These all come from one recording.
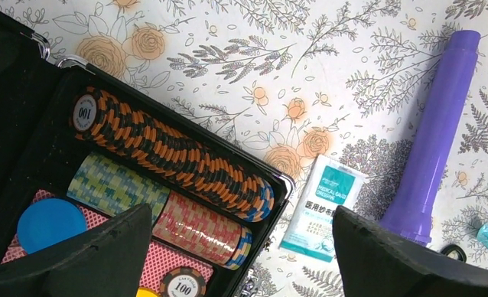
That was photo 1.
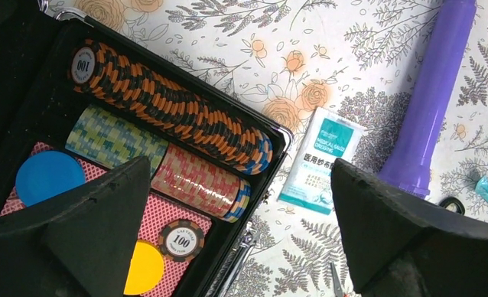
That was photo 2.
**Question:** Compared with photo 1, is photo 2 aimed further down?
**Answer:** yes

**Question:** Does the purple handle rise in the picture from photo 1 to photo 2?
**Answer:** yes

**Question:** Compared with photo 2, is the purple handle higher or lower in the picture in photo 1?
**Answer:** lower

